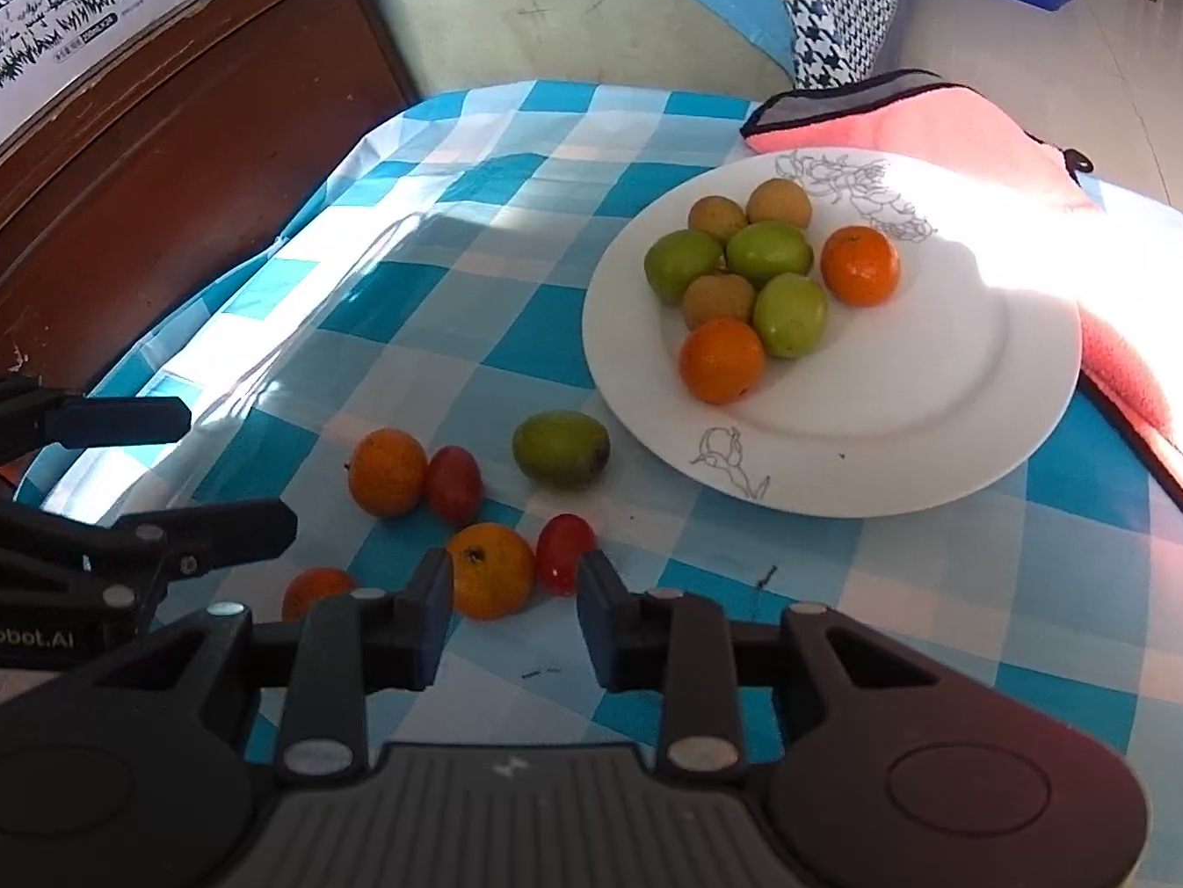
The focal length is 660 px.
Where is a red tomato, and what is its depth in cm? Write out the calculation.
Position in the image: (554, 556)
Edge pixels: (546, 587), (579, 517)
Apparent size = √((579 − 546)² + (587 − 517)²) = 77 px
Actual size ≈ 2.5 cm
Distance = focal length × actual size ÷ apparent size = 660 × 2.5 ÷ 77 = 21.4 cm
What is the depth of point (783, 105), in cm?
34.4
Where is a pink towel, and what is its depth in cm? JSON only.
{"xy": [910, 115], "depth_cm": 26.8}
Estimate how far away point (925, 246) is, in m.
0.235
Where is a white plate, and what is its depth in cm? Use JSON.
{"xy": [930, 393], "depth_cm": 19.4}
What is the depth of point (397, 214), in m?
0.412
